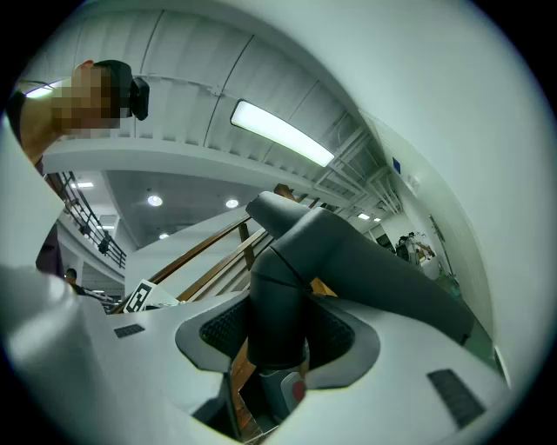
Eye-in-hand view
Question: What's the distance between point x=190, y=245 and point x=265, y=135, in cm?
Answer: 202.8

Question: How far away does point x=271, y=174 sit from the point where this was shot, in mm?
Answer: 1485

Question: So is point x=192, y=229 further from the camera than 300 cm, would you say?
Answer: No

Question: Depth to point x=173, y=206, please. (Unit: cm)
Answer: 178.2

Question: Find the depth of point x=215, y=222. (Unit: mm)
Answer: 2447

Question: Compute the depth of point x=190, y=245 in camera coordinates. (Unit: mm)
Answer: 1957

